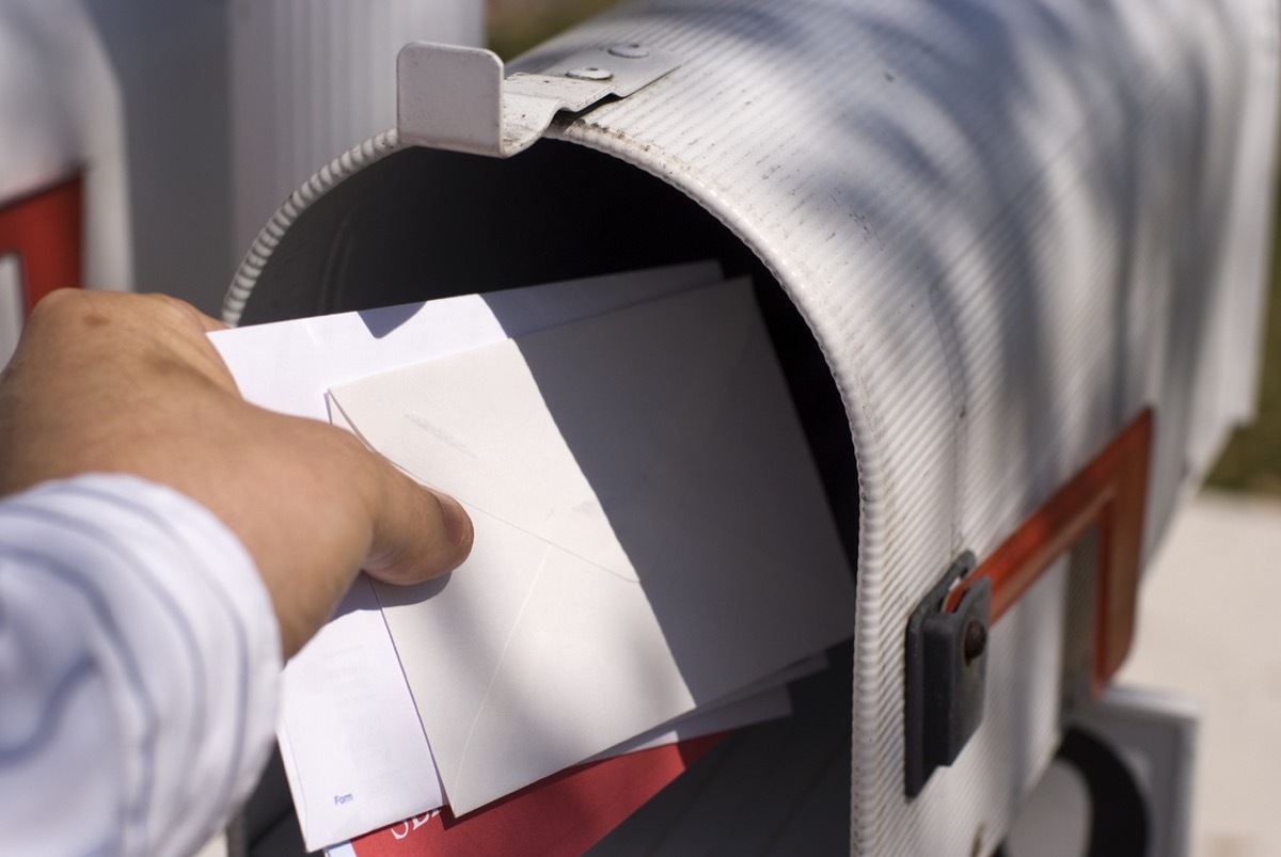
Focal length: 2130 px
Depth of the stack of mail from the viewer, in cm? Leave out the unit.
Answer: 51.0
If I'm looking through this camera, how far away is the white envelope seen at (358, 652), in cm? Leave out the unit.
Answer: 47.9
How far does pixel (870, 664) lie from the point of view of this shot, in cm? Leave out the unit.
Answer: 46.4
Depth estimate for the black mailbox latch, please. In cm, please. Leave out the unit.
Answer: 48.2
